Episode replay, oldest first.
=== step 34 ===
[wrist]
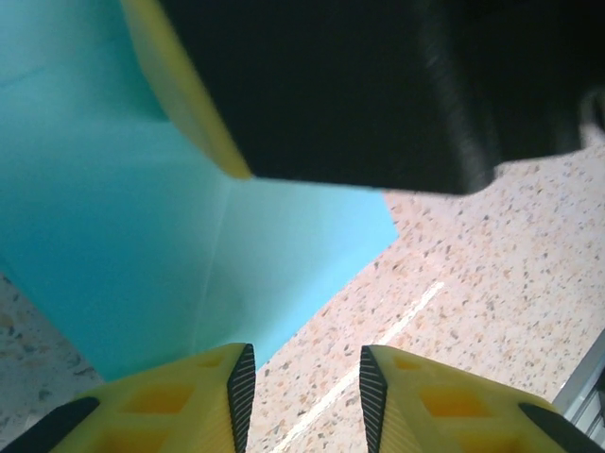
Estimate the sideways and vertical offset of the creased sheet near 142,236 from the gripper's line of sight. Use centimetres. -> Left: 4.0cm, up: 3.0cm.
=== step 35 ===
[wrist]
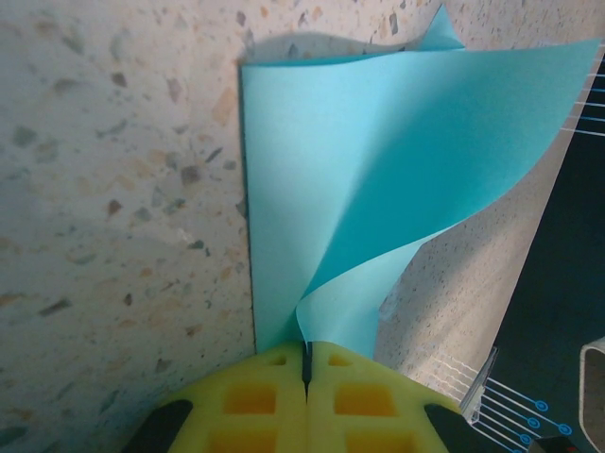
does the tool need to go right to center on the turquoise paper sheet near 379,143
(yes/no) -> Yes.
